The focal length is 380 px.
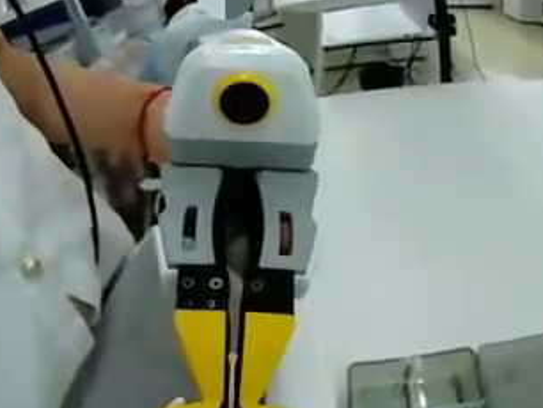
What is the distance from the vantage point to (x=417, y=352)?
327 mm

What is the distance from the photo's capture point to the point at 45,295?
0.183 metres

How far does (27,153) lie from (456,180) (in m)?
0.526

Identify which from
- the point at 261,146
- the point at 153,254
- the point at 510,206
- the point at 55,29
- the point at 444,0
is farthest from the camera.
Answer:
the point at 55,29

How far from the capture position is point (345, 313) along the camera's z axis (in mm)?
382

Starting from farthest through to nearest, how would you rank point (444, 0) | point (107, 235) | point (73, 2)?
point (73, 2) > point (444, 0) > point (107, 235)

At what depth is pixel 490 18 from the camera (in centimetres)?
360.1

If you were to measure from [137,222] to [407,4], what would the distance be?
102.1 centimetres

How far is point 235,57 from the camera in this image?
153 mm

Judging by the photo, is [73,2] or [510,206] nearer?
[510,206]

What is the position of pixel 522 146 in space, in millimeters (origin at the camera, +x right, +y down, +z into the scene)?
(432, -106, 534)

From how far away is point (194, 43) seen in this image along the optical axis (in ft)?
0.555

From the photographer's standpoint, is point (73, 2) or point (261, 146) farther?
point (73, 2)

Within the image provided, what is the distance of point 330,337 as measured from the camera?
1.192ft

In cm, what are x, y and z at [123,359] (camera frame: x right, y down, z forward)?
(-11.3, 12.0, 25.6)

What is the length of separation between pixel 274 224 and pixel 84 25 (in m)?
2.150

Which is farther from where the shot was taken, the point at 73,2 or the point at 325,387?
the point at 73,2

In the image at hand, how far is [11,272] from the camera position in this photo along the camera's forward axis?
0.164 metres

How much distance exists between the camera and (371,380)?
317 mm

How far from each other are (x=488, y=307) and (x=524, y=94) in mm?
577

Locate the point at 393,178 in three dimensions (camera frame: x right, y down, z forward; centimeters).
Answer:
(18.1, -4.0, 53.8)

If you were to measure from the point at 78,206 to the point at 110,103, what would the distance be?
89 millimetres

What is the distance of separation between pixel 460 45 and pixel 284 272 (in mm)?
3617
